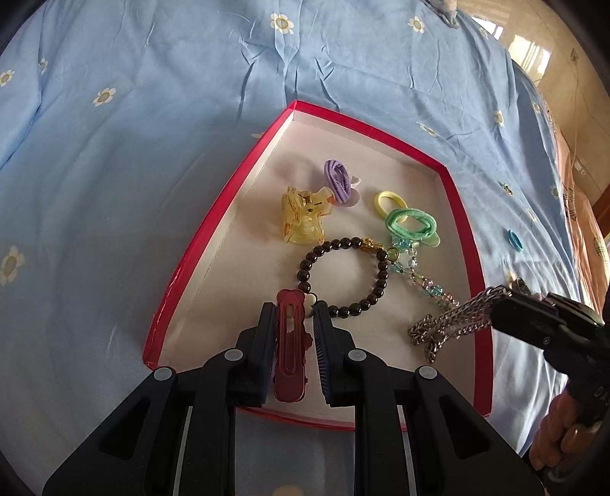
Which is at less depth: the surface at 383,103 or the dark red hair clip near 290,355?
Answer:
The dark red hair clip near 290,355.
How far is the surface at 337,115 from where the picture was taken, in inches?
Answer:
9.4 inches.
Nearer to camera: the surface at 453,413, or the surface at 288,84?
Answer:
The surface at 453,413.
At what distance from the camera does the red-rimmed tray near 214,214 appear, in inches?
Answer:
5.0 inches.
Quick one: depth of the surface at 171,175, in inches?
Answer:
6.9 inches.
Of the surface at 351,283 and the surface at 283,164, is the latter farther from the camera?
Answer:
Yes.
